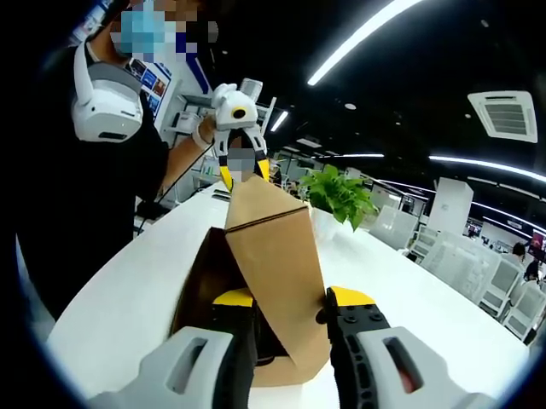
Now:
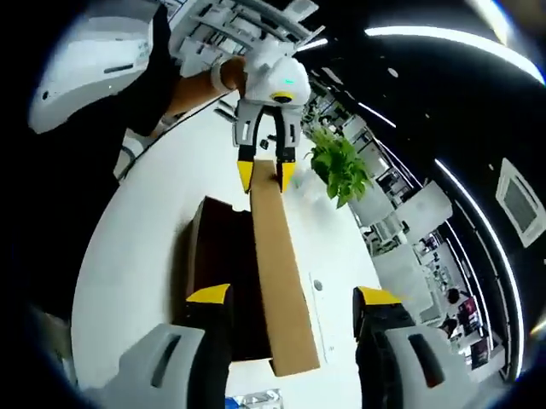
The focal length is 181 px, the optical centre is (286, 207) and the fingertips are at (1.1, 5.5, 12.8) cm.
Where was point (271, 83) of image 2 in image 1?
[228, 104]
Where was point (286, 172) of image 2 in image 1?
[263, 168]
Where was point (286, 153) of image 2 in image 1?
[258, 154]
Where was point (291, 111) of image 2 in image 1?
[251, 129]
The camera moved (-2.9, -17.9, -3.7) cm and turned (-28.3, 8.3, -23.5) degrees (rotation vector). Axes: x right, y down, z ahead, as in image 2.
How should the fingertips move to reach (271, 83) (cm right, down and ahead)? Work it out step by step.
In image 1: (228, 104)
Lens distortion: too large to triangulate
Depth ≈ 15.7 cm
Right of the camera ≈ -1.6 cm
Down from the camera ≈ -13.1 cm
From the fingertips = (right, down, depth) - fingertips = (-1.6, -13.1, 15.7) - (1.1, 5.5, 12.8) = (-2.7, -18.6, 2.9) cm
Would closing now pinch that exact spot? no
